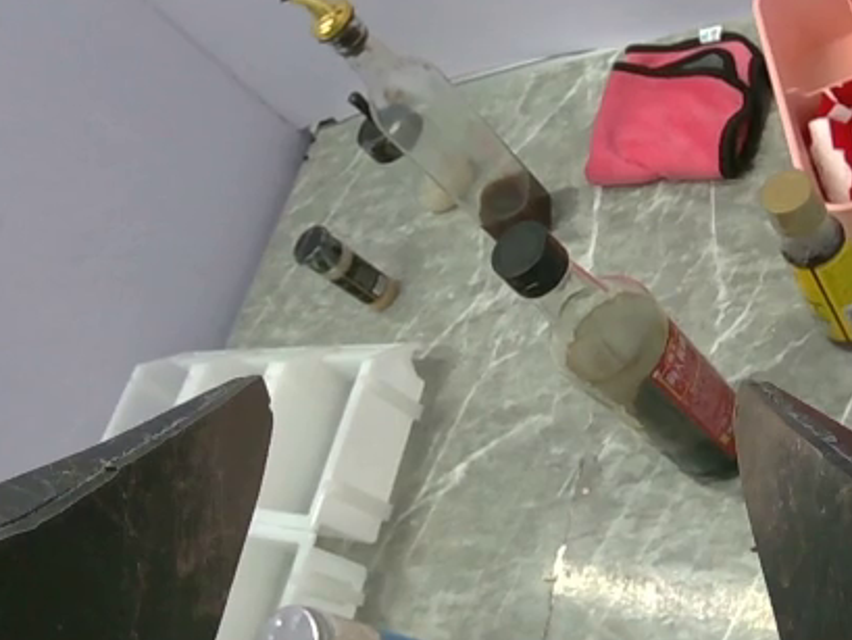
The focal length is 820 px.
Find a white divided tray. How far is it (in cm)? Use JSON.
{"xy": [336, 497], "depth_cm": 63.1}
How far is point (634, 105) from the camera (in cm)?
73.0
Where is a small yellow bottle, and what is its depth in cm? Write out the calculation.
Pixel: (836, 284)
Opposite edges: (796, 275), (849, 242)
Size in pixels = sqrt((849 - 796)**2 + (275 - 242)**2) = 62 px
Real size ~ 3.4 cm
Distance from the camera = focal length * real size / size in pixels = 820 * 3.4 / 62 = 45.0 cm
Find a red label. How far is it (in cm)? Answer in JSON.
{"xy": [688, 378], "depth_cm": 45.0}
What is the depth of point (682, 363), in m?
0.442
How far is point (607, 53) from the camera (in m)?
0.821
